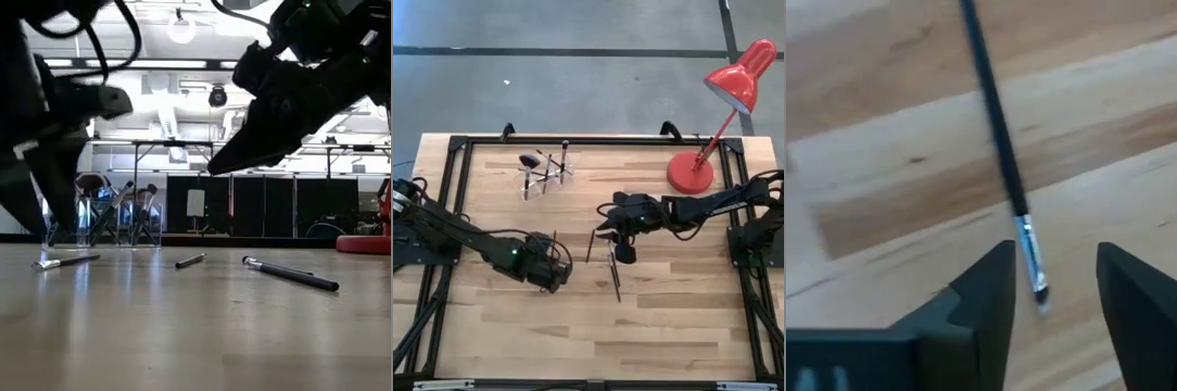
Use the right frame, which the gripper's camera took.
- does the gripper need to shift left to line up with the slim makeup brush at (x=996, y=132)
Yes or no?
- Yes
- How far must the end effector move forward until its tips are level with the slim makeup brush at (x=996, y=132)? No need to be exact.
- 0.04 metres
